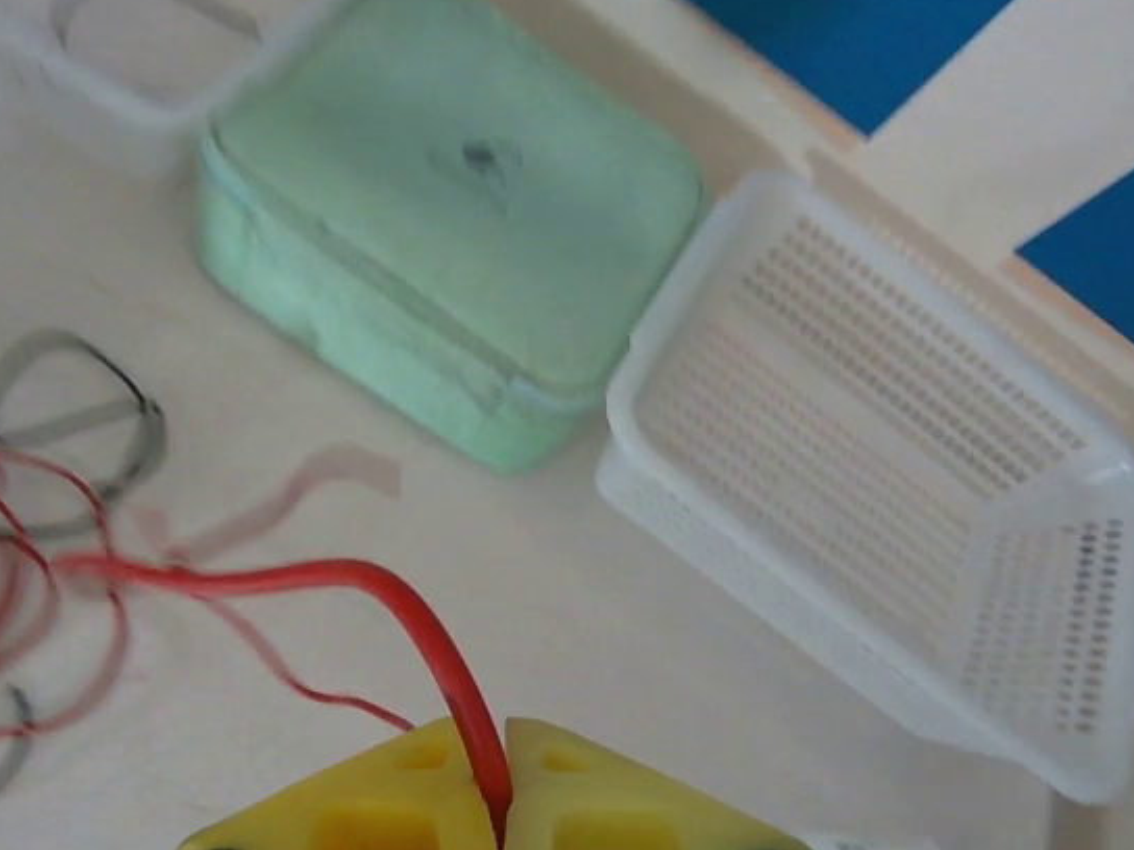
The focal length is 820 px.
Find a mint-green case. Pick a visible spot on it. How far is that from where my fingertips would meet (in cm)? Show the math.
Where the fingertips would meet: pixel (497, 761), depth ≈ 9.4 cm
Mint-green case: pixel (432, 198), depth ≈ 43.3 cm
Ahead = object depth - fingertip depth = 43.3 - 9.4 = 33.9 cm
Right of the fingertips ≈ -3.0 cm
Down from the fingertips ≈ -17.7 cm
Straight-line distance = √(ahead² + right² + down²) = √(33.9² + (-3.0)² + (-17.7)²) = 38.4 cm
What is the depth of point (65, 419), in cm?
41.4
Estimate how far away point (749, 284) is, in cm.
57.7
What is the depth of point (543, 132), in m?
0.49
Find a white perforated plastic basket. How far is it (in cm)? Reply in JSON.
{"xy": [839, 442], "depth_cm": 58.5}
